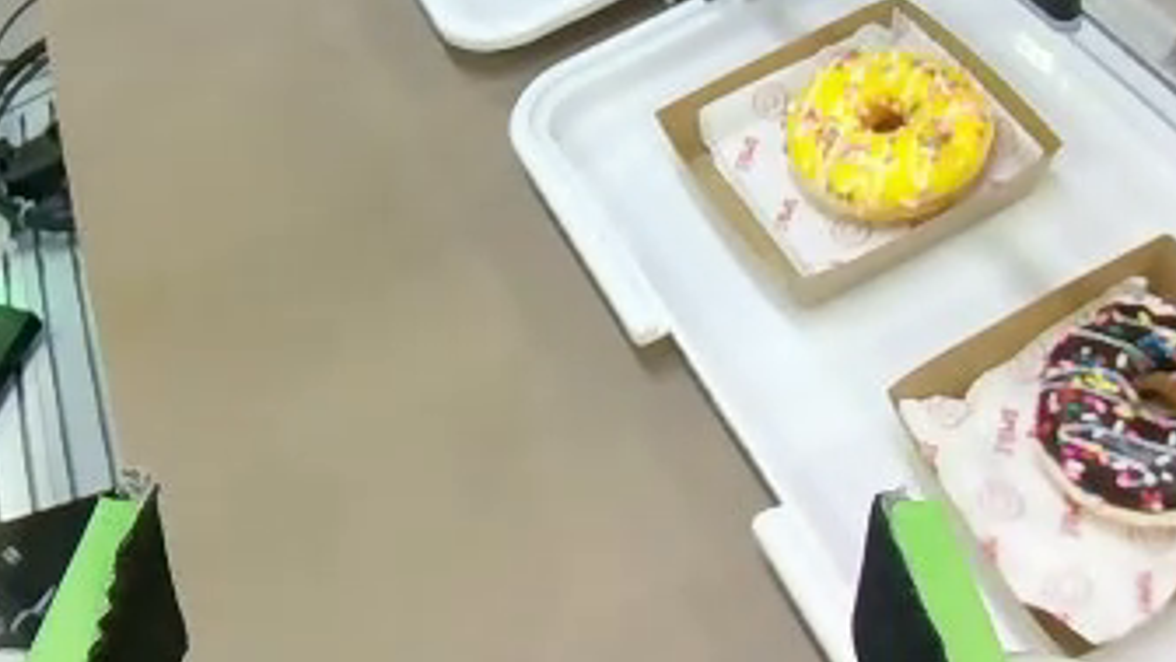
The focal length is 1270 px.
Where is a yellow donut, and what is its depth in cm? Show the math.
Pixel: (890, 134)
Opposite edges: (785, 136), (992, 136)
Apparent size = 992 - 785 = 207 px
Actual size ~ 9.5 cm
Distance from the camera = focal length * actual size / apparent size = 1270 * 9.5 / 207 = 58.3 cm
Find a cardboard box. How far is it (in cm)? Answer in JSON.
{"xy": [680, 120], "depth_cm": 60.6}
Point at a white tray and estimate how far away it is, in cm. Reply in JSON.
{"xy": [796, 380], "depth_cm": 51.1}
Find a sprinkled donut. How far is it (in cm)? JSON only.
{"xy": [1156, 401], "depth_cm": 41.2}
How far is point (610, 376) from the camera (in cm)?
54.7
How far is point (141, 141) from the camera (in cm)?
76.3
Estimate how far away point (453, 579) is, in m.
0.500
